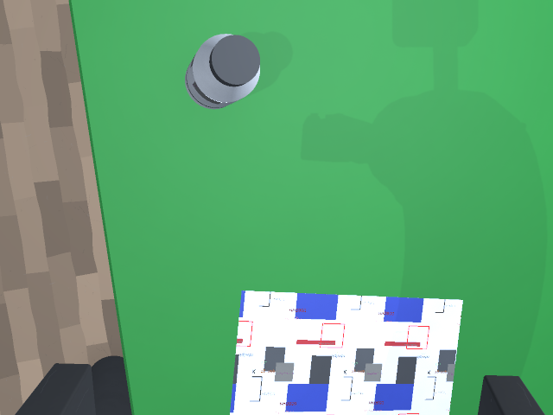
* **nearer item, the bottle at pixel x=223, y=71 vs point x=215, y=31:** The bottle at pixel x=223, y=71.
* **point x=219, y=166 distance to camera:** 493 mm.
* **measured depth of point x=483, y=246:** 555 mm.
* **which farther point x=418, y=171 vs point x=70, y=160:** Point x=70, y=160.
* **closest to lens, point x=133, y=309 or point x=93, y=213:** Point x=133, y=309.
